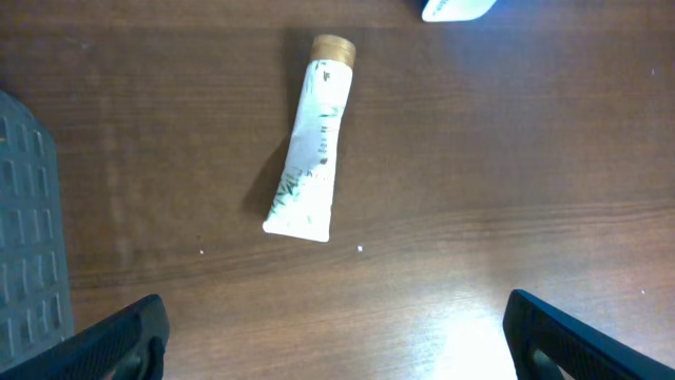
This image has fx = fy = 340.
Prompt: If something struck the grey ribbed bin at pixel (25, 232) on its right as seen in the photo, would the grey ribbed bin at pixel (25, 232) move toward the middle or the edge of the frame?
Response: The edge

Prompt: Is the horizontal gap from the grey ribbed bin at pixel (25, 232) to the right edge bigger than half the image width?
Response: Yes

